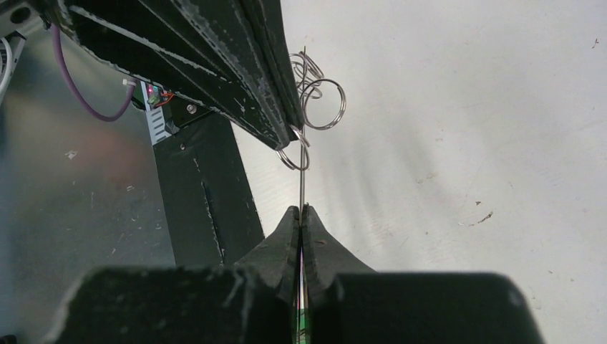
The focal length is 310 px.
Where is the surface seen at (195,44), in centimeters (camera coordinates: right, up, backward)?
(-3.2, 3.8, -9.1)

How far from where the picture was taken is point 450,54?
14.09 inches

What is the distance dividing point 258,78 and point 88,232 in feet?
1.57

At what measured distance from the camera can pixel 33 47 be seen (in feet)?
1.90

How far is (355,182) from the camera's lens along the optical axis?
357 millimetres

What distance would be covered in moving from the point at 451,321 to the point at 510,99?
37.7 centimetres

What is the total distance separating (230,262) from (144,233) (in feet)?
0.45

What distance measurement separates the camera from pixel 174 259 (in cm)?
40.1

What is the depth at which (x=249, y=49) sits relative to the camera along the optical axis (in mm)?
90

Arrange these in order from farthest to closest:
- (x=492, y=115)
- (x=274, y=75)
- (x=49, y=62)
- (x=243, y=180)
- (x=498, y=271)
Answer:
(x=49, y=62) > (x=243, y=180) > (x=492, y=115) > (x=498, y=271) > (x=274, y=75)

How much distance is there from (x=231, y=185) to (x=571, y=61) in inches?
15.94

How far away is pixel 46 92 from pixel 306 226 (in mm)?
648

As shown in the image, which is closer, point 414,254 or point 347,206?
point 414,254

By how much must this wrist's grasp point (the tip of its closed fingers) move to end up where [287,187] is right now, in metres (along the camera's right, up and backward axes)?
(-0.019, 0.002, -0.229)

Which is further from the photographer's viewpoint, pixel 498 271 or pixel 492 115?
pixel 492 115

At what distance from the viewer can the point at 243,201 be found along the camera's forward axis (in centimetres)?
39.1

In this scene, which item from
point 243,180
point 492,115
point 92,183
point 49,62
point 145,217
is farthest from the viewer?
point 49,62

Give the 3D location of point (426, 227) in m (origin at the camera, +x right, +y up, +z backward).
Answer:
(0.130, -0.056, -0.325)

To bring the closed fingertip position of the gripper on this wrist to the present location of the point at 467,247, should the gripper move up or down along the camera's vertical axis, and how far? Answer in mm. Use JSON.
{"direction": "down", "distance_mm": 56}

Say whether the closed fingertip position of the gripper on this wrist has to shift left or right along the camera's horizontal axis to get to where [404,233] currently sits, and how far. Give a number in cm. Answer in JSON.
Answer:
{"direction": "right", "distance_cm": 10.9}

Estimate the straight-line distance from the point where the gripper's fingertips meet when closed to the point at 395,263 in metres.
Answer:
0.22

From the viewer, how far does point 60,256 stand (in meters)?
0.46

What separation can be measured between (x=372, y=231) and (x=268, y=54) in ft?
0.91

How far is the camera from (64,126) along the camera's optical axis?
51.3 centimetres

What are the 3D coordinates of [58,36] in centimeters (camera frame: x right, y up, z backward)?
(-42.9, 24.0, -53.4)

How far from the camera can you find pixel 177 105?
1.468 feet
